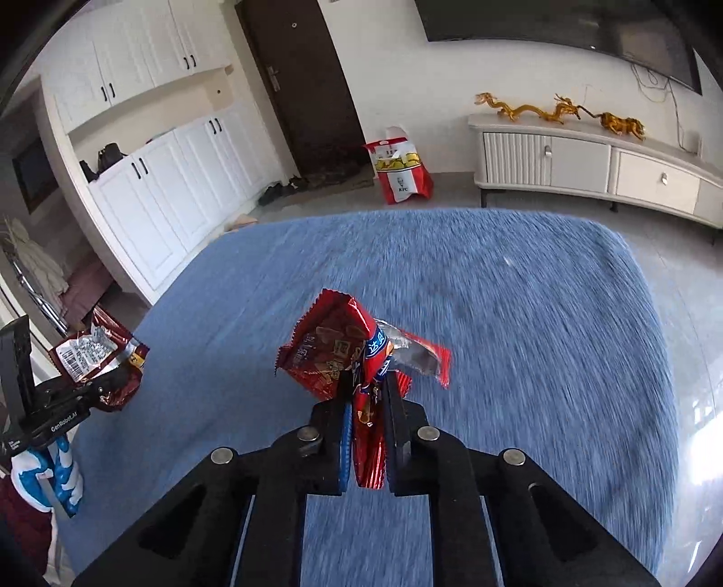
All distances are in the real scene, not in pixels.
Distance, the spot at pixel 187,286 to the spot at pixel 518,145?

46 in.

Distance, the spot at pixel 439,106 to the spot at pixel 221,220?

66 in.

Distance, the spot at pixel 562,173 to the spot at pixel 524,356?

46 in.

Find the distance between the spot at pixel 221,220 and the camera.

72 in.

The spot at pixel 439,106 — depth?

42 in.

